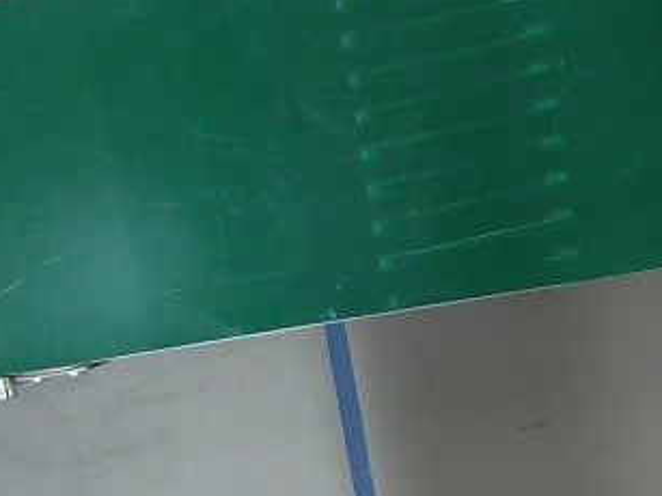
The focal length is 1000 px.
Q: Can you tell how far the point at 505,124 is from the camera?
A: 413mm
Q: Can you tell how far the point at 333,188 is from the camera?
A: 413mm
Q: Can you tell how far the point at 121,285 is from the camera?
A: 414mm
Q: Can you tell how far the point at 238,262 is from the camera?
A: 413mm
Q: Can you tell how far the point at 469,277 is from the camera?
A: 412mm
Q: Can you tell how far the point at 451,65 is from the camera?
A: 412mm
